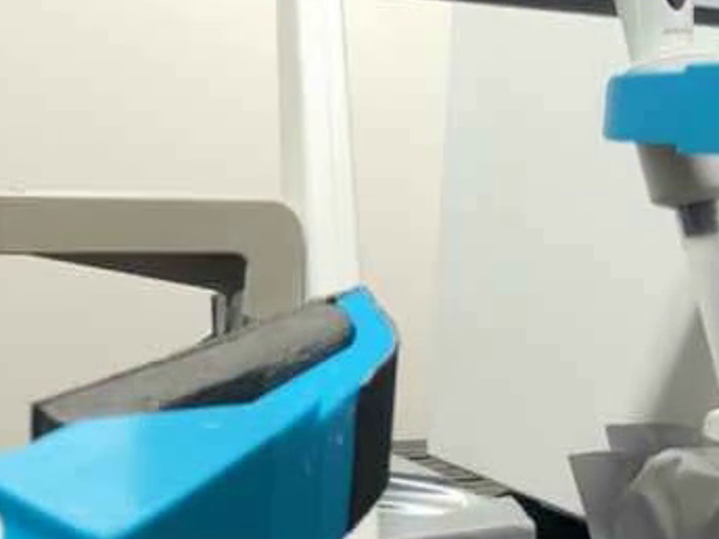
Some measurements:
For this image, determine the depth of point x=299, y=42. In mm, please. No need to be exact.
About 352 millimeters.

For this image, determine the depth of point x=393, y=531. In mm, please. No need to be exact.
About 348 millimeters.

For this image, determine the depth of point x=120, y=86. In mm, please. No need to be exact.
About 989 millimeters.

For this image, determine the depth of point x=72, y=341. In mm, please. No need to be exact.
About 1033 millimeters.

